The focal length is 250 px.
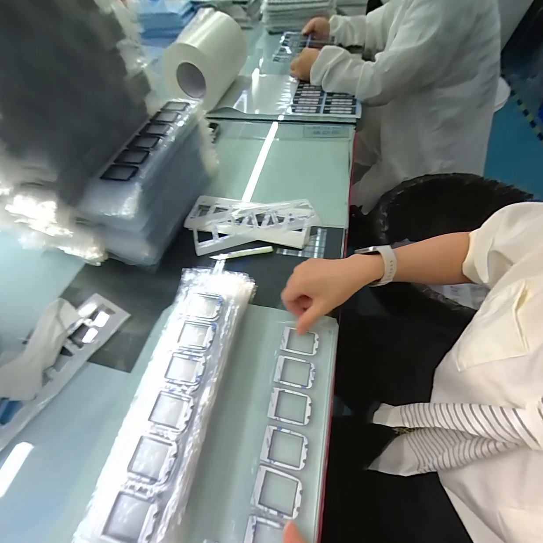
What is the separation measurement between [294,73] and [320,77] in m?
0.10

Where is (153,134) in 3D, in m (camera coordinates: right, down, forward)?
(-0.201, -0.233, 0.431)

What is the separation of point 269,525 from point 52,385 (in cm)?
33.0

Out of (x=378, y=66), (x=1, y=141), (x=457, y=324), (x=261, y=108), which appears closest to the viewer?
(x=1, y=141)

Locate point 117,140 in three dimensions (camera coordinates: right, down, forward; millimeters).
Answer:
(-273, -233, 450)

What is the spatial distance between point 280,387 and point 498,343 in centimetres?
23.5

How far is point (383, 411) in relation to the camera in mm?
388

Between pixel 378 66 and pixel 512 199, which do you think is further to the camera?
pixel 512 199

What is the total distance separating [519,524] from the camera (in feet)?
0.62

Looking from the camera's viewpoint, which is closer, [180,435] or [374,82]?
[180,435]

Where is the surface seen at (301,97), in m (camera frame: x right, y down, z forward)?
(0.094, -0.546, 0.793)

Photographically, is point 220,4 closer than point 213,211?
No

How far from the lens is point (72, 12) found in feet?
1.17

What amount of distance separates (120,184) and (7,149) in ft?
0.39

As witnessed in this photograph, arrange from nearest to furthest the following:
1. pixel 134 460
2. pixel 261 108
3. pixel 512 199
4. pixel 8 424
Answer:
1. pixel 134 460
2. pixel 8 424
3. pixel 512 199
4. pixel 261 108

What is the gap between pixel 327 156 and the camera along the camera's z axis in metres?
0.68

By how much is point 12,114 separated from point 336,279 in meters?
0.44

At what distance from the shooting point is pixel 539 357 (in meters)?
0.20

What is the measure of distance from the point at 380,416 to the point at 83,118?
640mm

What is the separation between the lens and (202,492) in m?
0.28

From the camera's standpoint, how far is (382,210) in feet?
2.51

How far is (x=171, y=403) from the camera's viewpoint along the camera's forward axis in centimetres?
27.2

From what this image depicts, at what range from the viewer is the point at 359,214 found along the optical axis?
865 millimetres
